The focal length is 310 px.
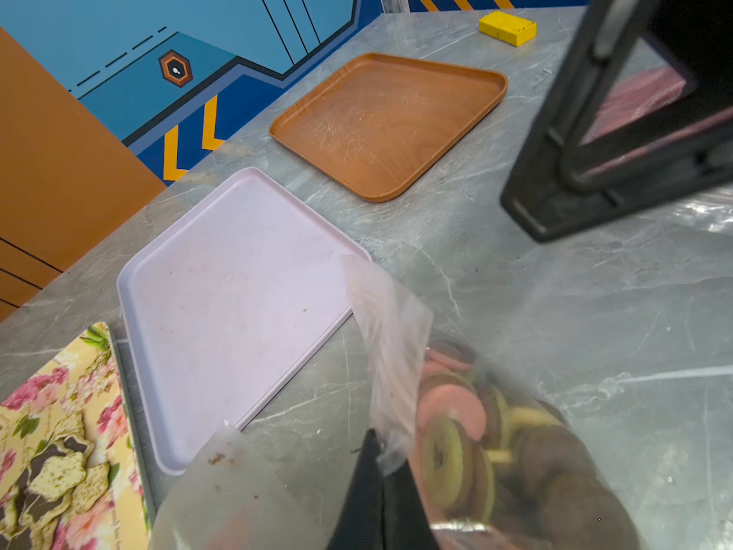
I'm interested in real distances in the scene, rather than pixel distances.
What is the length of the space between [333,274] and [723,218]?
0.962 feet

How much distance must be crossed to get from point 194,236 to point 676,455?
1.587ft

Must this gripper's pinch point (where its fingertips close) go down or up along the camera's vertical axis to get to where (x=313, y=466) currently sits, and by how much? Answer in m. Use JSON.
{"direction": "down", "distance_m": 0.071}

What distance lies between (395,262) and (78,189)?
1.715 feet

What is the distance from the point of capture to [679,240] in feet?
0.651

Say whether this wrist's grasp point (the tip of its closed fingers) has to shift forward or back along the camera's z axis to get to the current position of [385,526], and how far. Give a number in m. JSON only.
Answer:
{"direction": "back", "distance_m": 0.033}

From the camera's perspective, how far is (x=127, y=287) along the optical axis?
0.400 m

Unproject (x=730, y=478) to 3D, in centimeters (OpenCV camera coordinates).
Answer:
(17.2, 9.0, 13.7)

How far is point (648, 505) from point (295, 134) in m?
0.509

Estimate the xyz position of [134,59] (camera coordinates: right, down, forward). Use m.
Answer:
(-0.340, -0.297, 0.469)

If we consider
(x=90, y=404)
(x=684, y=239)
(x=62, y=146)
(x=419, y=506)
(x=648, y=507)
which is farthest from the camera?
(x=62, y=146)

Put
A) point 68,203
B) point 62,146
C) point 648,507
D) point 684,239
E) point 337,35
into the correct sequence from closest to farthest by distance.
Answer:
point 648,507 < point 684,239 < point 62,146 < point 68,203 < point 337,35

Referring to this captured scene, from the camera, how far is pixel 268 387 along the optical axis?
0.830 ft

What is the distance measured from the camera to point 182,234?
0.428 meters

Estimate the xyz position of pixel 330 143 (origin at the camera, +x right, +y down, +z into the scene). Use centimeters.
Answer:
(-4.8, -16.7, 42.0)

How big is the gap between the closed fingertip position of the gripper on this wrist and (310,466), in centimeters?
14.3

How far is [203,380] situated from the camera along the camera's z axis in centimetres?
28.1

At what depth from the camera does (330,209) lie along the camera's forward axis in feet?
1.153

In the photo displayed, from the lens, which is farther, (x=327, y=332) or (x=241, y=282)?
(x=241, y=282)

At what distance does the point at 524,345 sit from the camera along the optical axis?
0.201 m

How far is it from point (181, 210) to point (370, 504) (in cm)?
51.2

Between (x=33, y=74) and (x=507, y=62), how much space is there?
60.9 centimetres

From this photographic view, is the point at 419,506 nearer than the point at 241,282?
Yes

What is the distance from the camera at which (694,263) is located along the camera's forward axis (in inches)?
7.38

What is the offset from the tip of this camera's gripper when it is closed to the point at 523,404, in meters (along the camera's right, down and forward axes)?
(0.089, 0.024, 0.085)

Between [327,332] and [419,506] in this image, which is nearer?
[419,506]

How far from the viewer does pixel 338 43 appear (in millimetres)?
643
